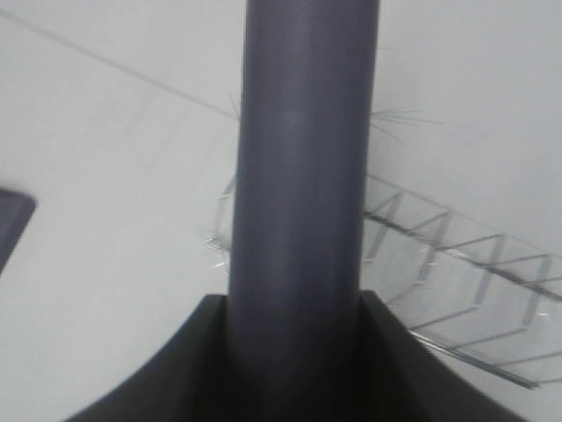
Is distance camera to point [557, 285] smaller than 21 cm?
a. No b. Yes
a. No

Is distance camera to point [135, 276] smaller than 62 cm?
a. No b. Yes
b. Yes

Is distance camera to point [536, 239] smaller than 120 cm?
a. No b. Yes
b. Yes

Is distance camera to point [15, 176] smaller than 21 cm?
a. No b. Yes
a. No

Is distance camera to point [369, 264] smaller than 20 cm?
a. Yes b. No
b. No

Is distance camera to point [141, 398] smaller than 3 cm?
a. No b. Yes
a. No

